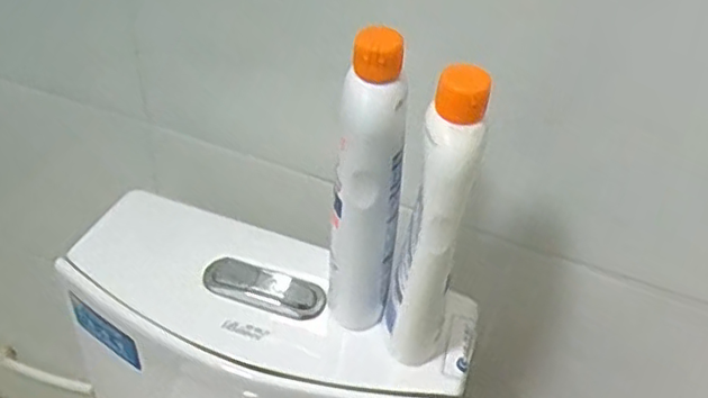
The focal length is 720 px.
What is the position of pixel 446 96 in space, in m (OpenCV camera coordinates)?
(0.054, -0.060, 0.423)

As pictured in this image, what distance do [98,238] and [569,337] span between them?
477 millimetres

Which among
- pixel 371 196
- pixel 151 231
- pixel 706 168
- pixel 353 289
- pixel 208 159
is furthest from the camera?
pixel 208 159

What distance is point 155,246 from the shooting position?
0.724 m

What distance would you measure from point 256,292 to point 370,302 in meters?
0.101

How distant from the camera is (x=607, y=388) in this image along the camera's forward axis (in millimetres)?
751

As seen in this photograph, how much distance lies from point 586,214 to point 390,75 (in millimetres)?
443

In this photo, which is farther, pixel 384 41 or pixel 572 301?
pixel 572 301

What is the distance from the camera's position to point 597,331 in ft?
2.414

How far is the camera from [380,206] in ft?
1.662

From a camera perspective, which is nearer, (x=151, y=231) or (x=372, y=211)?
(x=372, y=211)

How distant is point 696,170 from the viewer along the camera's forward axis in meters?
0.798

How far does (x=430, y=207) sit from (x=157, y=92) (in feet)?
1.428

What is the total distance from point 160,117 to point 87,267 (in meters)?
0.213

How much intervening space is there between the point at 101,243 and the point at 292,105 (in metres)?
0.379

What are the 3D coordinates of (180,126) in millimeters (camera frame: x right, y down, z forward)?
(-207, -86, 863)

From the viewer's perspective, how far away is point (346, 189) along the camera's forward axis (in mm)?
503

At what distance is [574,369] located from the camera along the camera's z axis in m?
0.759

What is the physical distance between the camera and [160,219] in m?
0.704

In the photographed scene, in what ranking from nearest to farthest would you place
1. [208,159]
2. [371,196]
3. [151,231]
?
[371,196], [151,231], [208,159]

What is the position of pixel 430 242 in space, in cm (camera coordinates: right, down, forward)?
(5.0, 2.8, 47.1)

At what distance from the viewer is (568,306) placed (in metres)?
0.740

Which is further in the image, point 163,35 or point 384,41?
point 163,35
